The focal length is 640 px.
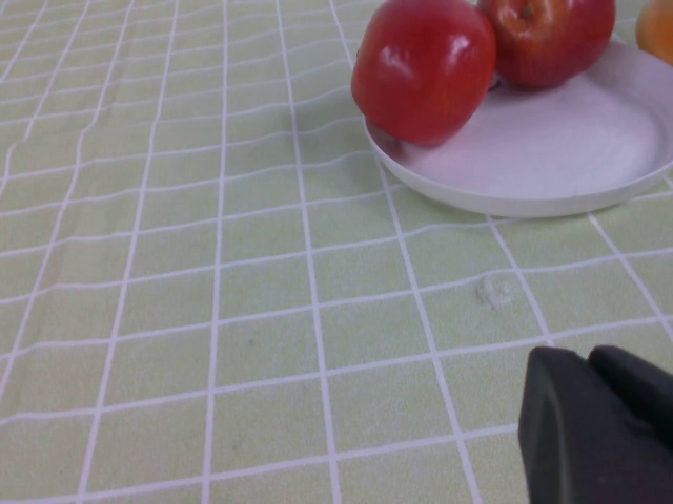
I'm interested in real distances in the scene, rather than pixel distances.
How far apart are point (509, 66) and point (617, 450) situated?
1.162ft

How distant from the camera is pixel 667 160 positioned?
0.34 meters

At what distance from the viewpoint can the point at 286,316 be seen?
30.3 centimetres

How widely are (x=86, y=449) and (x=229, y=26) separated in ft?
1.41

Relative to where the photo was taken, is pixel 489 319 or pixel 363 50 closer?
pixel 489 319

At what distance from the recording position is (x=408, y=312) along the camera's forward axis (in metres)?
0.29

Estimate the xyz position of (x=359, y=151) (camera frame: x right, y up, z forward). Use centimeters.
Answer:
(1.6, 7.2, 39.9)

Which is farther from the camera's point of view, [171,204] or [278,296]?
[171,204]

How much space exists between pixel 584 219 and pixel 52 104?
405 mm

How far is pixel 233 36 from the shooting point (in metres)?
0.56

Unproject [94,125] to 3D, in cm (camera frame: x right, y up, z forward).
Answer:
(-17.5, 10.3, 47.1)

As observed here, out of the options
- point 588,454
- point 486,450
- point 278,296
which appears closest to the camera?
point 588,454

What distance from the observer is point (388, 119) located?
35.8 cm

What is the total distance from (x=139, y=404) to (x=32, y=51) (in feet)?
1.49

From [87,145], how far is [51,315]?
169 millimetres

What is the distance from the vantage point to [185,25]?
1.955 feet

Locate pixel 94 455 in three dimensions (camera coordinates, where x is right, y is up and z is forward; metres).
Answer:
(-0.096, -0.077, 0.260)

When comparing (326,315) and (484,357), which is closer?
(484,357)

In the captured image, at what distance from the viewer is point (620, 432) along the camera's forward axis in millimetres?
80

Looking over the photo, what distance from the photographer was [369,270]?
0.32m

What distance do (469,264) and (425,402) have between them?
84 millimetres

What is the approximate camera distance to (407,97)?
1.131 ft

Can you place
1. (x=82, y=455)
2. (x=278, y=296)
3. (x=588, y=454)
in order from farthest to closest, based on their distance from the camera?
(x=278, y=296)
(x=82, y=455)
(x=588, y=454)
